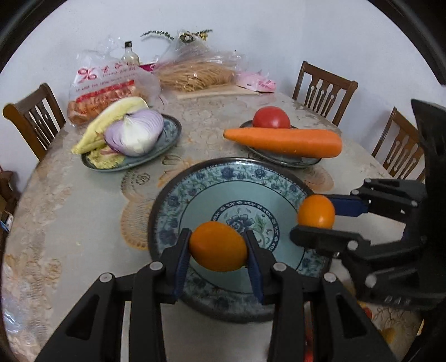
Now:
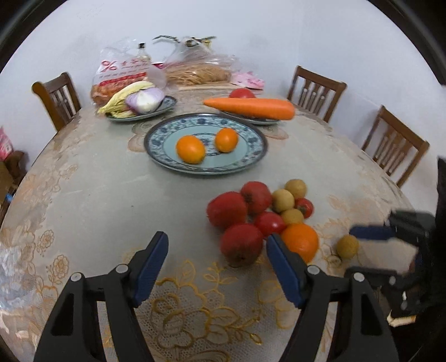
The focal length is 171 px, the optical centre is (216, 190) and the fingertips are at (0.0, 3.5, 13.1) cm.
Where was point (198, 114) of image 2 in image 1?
[221, 160]
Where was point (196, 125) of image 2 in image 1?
[222, 182]
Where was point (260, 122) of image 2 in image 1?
[300, 163]
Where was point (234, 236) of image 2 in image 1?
out of view
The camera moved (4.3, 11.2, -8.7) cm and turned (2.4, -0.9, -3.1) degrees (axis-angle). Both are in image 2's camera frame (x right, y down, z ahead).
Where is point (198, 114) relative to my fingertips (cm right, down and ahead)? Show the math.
Match in image 1: (221, 160)
Lens distortion: too large to triangulate
Estimated depth ≈ 29.2 cm
Right of the camera ≈ -3.2 cm
Down from the camera ≈ -14.1 cm
Offset = (right, down, depth) - fingertips = (-3.2, -14.1, 29.2) - (0.0, 3.5, 13.1) = (-3.2, -17.6, 16.1) cm
Is that point where the fingertips would close? no
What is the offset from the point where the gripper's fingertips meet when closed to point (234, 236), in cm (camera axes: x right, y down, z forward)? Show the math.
Match in image 1: out of view, so can't triangulate
Estimated depth ≈ 11.4 cm
Right of the camera = (x - centre x) * depth / focal length = (234 - 216) * 11.4 / 171 = 1.2 cm
Down from the camera = (y - centre y) * depth / focal length = (236 - 190) * 11.4 / 171 = 3.1 cm
Offset = (right, down, depth) - fingertips = (1.2, 3.1, 11.4) - (0.0, 3.5, 13.1) = (1.2, -0.4, -1.7) cm
Is that point where the fingertips would close? yes
